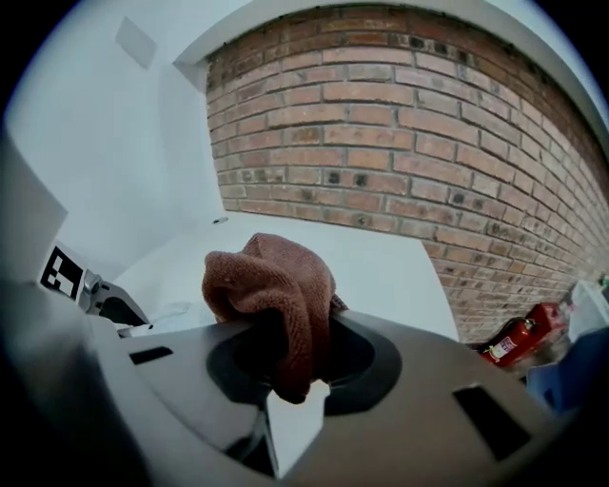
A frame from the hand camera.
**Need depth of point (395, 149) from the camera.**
approx. 30.6 cm

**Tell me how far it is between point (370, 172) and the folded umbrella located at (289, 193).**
This image doesn't seem to have a folded umbrella in it.

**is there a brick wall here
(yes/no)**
yes

